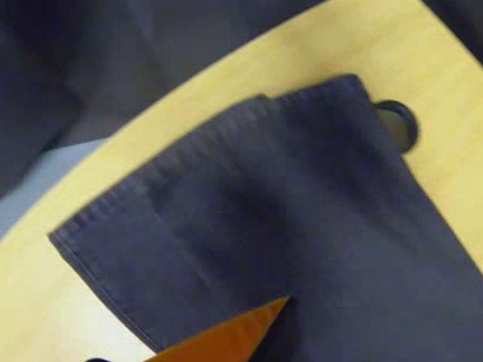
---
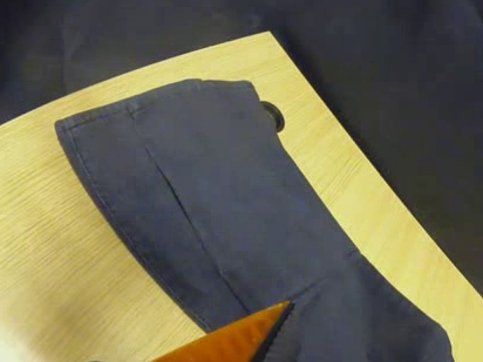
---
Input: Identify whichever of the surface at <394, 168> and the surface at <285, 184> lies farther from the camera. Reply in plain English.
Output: Between the surface at <394, 168> and the surface at <285, 184>, the one lying at greater depth is the surface at <394, 168>.
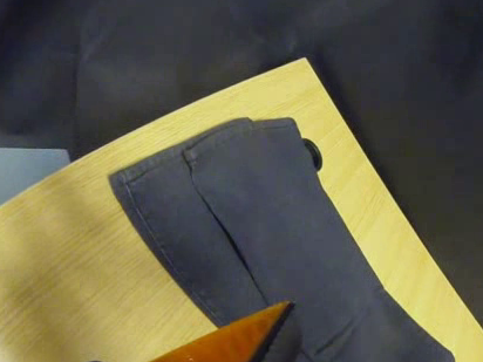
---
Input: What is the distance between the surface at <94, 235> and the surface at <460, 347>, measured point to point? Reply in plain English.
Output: The real-world distance between the surface at <94, 235> and the surface at <460, 347> is approximately 80 cm.
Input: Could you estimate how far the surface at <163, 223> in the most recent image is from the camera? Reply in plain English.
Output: Measured from the camera, the surface at <163, 223> in the most recent image is 37 cm away.
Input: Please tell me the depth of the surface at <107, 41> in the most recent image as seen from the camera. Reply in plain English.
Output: The z-distance from the camera to the surface at <107, 41> in the most recent image is 71 cm.
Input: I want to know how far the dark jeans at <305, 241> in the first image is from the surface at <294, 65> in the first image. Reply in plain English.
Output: Going straight from the dark jeans at <305, 241> in the first image to the surface at <294, 65> in the first image covers 19 cm.
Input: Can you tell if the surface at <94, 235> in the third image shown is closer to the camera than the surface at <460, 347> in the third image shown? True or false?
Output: true
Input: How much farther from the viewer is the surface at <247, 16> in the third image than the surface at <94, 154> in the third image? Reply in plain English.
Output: How much farther the surface at <247, 16> in the third image is than the surface at <94, 154> in the third image from the camera: 33 cm.
